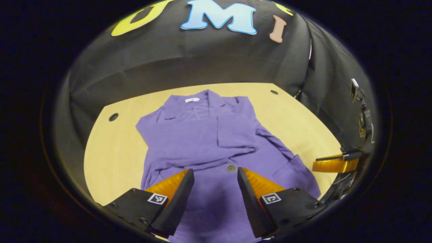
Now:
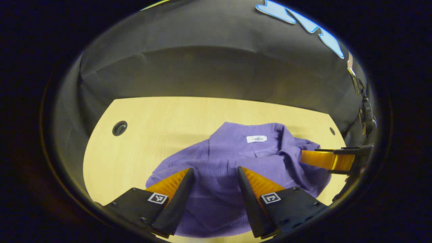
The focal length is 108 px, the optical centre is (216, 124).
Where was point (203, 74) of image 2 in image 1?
[158, 76]
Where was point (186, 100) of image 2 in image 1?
[152, 94]
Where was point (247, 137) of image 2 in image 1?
[186, 100]
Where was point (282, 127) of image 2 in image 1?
[207, 91]
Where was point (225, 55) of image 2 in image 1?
[167, 63]
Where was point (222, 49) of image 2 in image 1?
[165, 61]
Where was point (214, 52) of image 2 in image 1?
[162, 63]
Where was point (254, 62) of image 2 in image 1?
[183, 62]
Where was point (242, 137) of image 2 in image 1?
[183, 101]
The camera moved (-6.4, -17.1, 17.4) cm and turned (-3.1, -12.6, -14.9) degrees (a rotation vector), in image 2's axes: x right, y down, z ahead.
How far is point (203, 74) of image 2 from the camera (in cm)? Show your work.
Same point in image 1: (158, 76)
Lens distortion: too large to triangulate
Estimated depth: about 25.1 cm
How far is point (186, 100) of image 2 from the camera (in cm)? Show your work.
Same point in image 1: (152, 94)
Lens distortion: too large to triangulate
Estimated depth: about 32.3 cm
